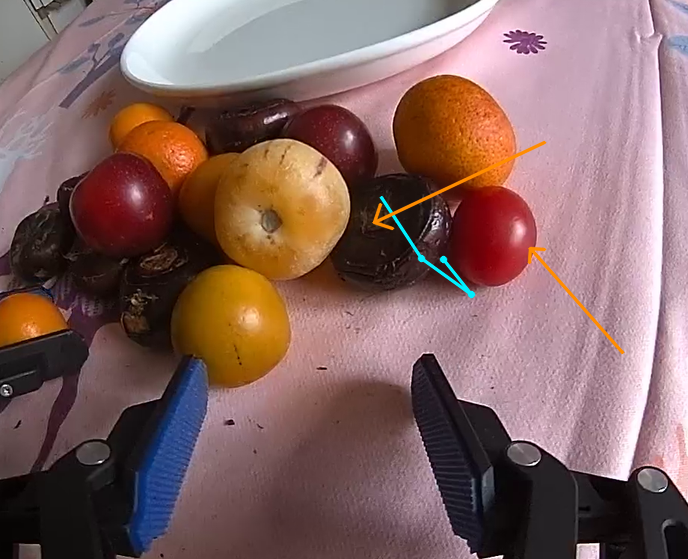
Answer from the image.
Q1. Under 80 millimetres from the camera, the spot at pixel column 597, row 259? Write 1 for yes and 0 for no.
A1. 0

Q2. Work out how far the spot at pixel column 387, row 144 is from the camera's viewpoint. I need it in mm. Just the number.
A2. 197

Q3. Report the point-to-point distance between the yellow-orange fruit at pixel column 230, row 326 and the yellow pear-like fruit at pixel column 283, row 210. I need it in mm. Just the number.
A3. 36

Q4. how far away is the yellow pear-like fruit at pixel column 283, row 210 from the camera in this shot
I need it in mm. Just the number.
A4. 130

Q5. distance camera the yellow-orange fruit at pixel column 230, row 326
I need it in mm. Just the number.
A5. 125

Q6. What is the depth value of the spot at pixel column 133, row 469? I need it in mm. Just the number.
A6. 71

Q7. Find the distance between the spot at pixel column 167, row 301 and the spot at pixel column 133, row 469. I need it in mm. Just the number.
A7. 83

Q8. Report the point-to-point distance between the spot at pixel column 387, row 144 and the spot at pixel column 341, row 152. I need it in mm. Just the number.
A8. 47

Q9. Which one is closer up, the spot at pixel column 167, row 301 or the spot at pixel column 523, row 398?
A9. spot at pixel column 523, row 398

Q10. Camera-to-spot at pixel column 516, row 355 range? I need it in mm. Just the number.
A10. 130

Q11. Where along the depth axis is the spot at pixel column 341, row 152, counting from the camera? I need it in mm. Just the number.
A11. 157

